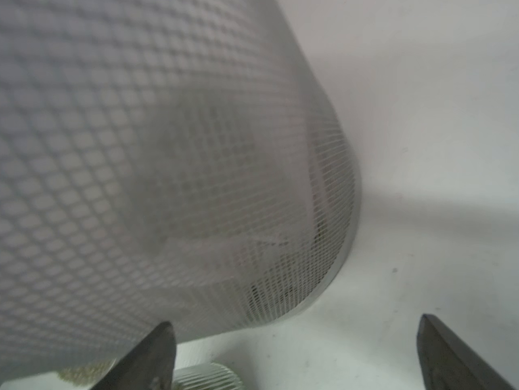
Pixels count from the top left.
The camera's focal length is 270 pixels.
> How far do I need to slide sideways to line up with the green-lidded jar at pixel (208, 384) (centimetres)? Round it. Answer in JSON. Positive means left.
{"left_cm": 5}
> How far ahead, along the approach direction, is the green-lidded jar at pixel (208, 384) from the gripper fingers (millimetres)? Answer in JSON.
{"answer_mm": 50}
